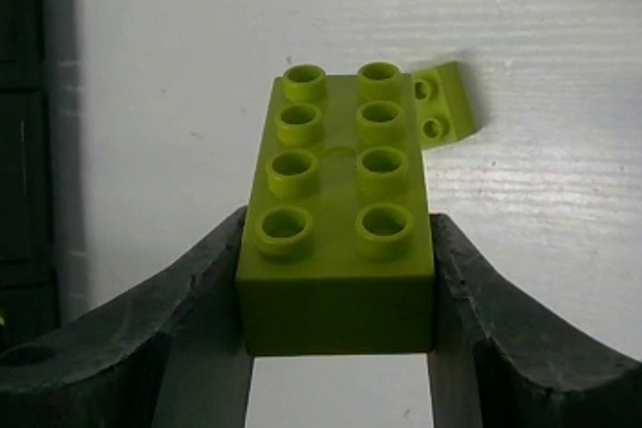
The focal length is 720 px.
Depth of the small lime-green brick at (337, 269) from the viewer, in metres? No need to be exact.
0.12 m
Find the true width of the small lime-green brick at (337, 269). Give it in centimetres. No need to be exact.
3 cm
